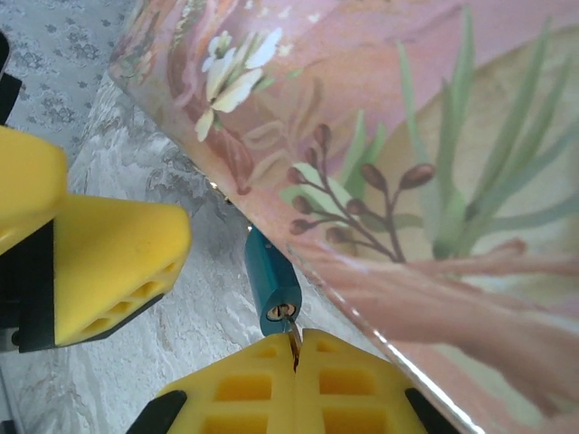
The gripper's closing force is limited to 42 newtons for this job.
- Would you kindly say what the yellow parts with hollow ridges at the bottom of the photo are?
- They are the fingers of a gripper.
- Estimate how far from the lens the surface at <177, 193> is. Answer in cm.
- 27.4 centimeters
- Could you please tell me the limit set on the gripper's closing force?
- The closing force is limited to 42 newtons.
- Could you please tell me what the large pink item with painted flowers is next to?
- It is next to a small teal object with a metal keyhole area at its end.
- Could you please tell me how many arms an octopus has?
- Eight arms
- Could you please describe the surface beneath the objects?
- It is a grey and white surface with a marbled pattern.
